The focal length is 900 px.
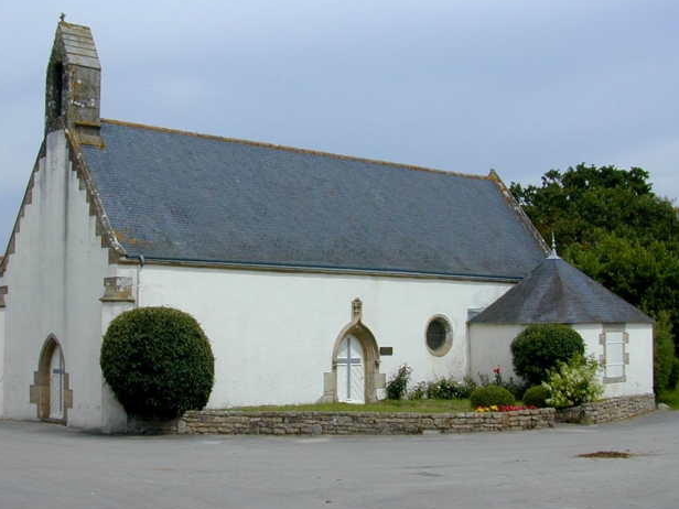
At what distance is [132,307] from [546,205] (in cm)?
3983

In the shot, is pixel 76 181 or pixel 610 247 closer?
pixel 76 181

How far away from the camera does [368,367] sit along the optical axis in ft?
88.9

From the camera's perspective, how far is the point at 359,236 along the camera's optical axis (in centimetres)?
2807

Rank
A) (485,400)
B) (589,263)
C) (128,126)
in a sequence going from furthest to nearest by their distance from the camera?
(589,263) > (128,126) > (485,400)

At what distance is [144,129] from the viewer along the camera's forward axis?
26.4m

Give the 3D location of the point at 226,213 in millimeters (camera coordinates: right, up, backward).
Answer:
(-3190, 1167, -25397)

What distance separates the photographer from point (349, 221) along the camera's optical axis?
28.5 m

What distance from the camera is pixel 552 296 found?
28.2 meters

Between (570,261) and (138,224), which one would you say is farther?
(570,261)

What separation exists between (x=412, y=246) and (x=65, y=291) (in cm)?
1114

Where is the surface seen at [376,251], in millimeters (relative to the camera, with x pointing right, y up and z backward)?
(1148, 86, -27859)

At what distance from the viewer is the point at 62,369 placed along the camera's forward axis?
79.0 ft

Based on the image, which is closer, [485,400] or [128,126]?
[485,400]

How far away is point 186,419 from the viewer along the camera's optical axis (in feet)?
68.0

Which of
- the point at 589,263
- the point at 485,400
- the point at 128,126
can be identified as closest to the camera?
the point at 485,400

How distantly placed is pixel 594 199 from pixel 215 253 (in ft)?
96.4

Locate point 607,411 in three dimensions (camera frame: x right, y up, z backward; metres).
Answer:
(7.21, -4.22, -24.01)

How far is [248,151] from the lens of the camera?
94.2 feet

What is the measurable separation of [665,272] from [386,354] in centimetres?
1297

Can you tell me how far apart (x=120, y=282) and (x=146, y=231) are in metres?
1.78

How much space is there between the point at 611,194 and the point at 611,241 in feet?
45.9

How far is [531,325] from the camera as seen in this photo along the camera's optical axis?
1077 inches
